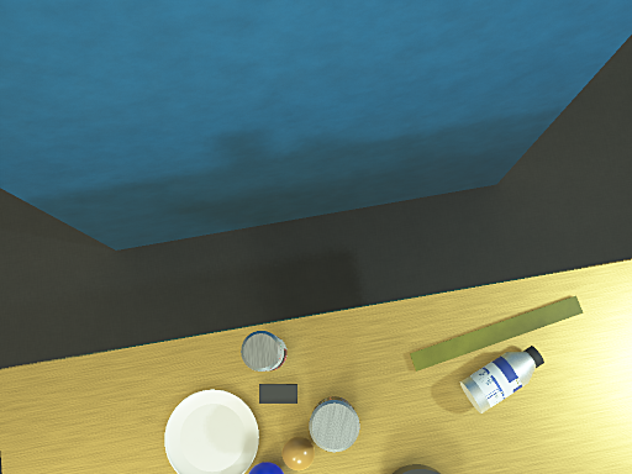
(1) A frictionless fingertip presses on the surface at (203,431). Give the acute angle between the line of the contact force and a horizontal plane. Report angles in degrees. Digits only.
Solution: 90
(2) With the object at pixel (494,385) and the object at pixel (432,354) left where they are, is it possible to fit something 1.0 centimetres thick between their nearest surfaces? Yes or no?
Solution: yes
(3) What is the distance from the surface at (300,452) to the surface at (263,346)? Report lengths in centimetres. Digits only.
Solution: 17.4
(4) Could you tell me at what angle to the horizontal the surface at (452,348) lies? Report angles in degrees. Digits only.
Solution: 1
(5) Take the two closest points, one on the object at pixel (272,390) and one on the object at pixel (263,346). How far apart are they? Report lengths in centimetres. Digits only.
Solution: 1.9
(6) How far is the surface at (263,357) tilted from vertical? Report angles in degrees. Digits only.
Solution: 90
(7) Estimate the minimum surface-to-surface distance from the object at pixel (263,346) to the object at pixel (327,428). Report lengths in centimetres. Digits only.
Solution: 7.6
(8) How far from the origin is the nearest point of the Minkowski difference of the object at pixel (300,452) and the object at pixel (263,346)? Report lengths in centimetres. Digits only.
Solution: 9.9
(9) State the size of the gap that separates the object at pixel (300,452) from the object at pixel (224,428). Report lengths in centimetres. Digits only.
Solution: 3.7
